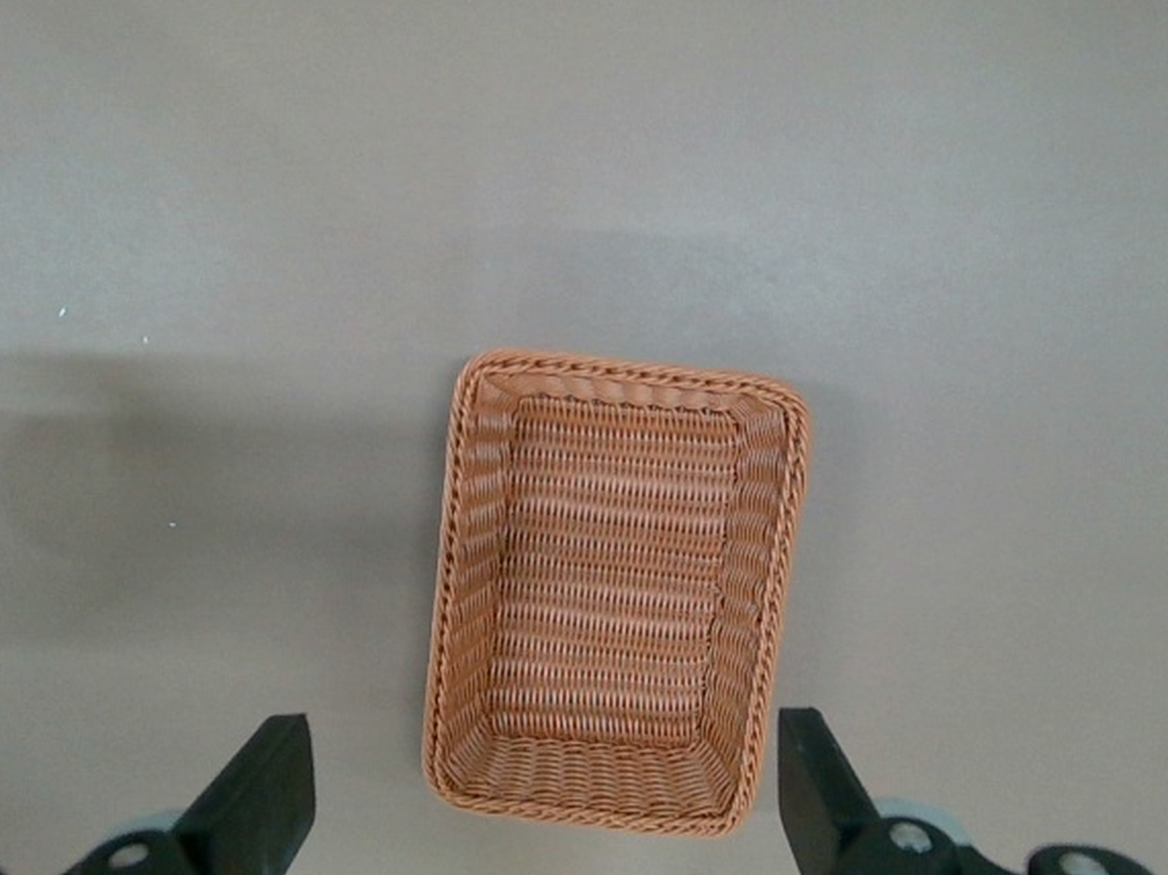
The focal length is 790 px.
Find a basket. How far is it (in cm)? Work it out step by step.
Position in the image: (622, 495)
Edge pixels: (588, 823), (637, 365)
Apparent size = sqrt((637 - 588)^2 + (823 - 365)^2) = 461 px
True size ≈ 33.2 cm
Depth = focal length * true size / apparent size = 790 * 33.2 / 461 = 56.9 cm
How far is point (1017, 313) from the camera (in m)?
0.580
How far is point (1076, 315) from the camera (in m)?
0.578
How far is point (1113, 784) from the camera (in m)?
0.622
